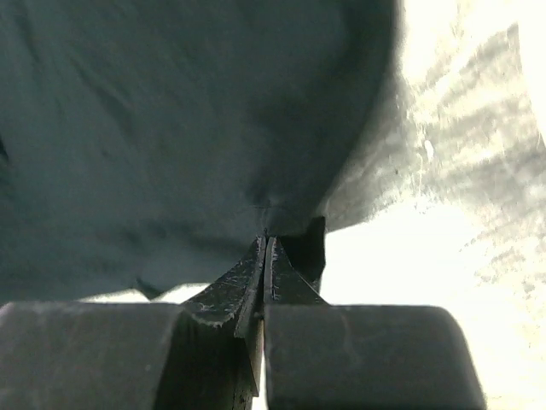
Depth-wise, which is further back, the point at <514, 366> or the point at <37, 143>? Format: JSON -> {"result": "point at <37, 143>"}
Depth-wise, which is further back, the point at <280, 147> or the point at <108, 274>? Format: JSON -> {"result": "point at <108, 274>"}
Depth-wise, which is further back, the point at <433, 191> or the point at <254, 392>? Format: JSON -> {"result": "point at <433, 191>"}
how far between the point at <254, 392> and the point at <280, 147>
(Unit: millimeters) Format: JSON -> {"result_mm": 155}
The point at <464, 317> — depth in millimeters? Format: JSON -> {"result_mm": 193}
